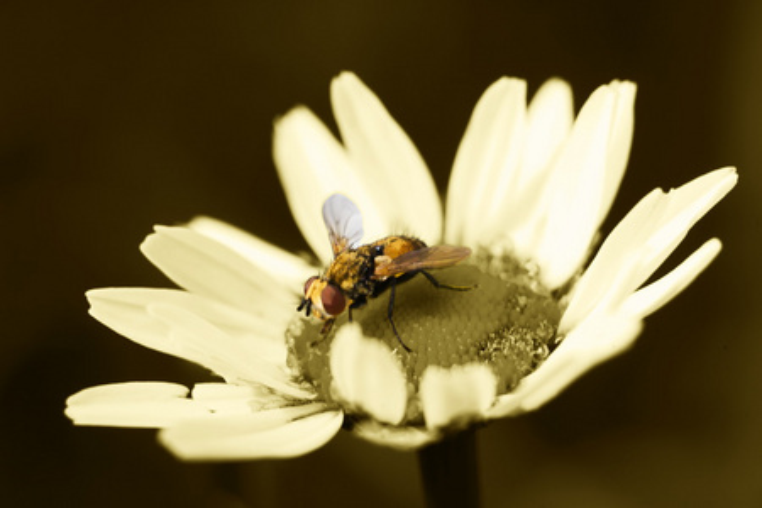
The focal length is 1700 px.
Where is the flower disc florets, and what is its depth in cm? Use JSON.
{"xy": [446, 327], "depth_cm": 8.8}
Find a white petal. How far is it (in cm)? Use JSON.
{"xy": [193, 336], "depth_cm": 8.6}
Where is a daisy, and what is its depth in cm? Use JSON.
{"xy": [447, 332], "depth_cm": 8.8}
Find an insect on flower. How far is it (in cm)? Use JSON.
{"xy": [369, 266], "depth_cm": 8.9}
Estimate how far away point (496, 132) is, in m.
0.104
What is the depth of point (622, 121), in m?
0.093
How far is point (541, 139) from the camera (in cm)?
10.3
